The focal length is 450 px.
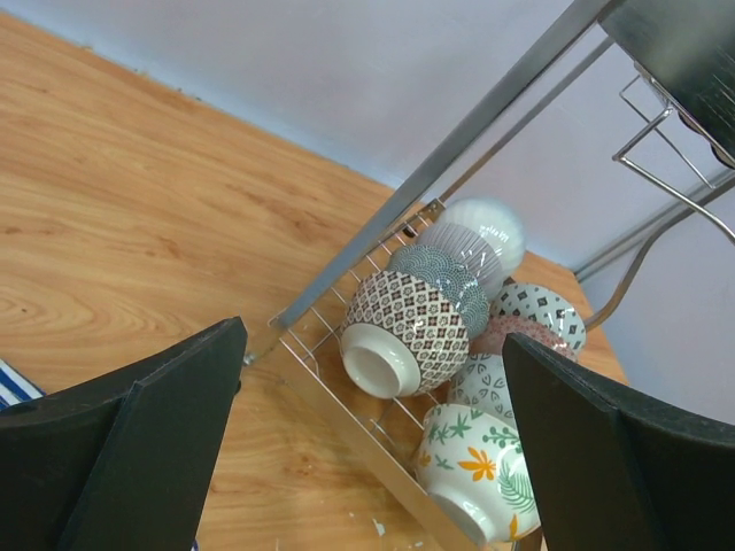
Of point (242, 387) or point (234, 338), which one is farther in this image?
point (242, 387)

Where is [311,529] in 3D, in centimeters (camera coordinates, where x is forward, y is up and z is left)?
(33.7, -18.9, 4.7)

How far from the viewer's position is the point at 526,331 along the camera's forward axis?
0.438m

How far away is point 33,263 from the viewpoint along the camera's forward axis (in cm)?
32.8

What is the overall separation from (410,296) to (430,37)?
0.388 m

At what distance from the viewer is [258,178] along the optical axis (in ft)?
1.756

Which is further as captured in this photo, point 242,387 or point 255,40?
point 255,40

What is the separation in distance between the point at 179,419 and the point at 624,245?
1.034 m

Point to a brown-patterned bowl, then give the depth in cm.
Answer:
(408,333), 33.7 cm

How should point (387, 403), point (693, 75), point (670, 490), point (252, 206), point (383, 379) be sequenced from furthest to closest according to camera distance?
1. point (252, 206)
2. point (387, 403)
3. point (383, 379)
4. point (693, 75)
5. point (670, 490)

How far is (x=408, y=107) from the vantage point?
25.11 inches

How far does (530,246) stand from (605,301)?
0.696ft

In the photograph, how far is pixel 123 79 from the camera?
1.619 feet

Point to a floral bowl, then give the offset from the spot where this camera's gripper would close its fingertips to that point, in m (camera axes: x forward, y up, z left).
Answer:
(477, 465), offset (0.157, -0.109, -0.071)

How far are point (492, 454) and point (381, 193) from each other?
464mm

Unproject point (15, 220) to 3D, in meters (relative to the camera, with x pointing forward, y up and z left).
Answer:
(0.337, 0.045, 0.273)

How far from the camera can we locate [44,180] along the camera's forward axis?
0.369m

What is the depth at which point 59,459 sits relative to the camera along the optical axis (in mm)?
63

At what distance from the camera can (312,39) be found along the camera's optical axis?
0.544m
